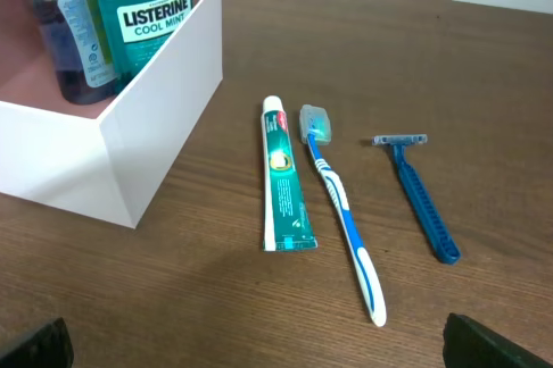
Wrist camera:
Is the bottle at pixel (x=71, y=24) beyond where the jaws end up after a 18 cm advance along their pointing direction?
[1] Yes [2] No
[1] Yes
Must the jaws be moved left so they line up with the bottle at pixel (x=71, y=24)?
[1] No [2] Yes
[2] Yes
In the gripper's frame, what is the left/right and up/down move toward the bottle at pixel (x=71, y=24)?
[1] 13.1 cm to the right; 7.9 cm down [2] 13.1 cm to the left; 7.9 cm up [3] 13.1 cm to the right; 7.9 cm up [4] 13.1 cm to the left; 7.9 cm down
[2] 13.1 cm to the left; 7.9 cm up
